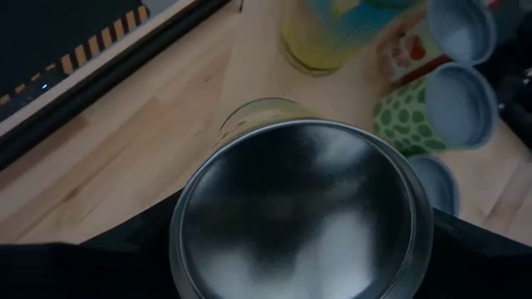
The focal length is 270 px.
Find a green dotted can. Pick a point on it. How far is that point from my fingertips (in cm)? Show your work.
Where the fingertips would meet: pixel (292, 199), depth ≈ 11.0 cm
Green dotted can: pixel (436, 115), depth ≈ 18.8 cm
Forward = object depth − fingertip depth = 18.8 − 11.0 = 7.8 cm
Right of the fingertips ≈ 10.9 cm
Down from the fingertips ≈ -4.5 cm
Straight-line distance = √(forward² + right² + down²) = √(7.8² + 10.9² + (-4.5)²) = 14.1 cm
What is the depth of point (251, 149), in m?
0.06
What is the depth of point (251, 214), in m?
0.07
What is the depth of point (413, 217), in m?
0.08
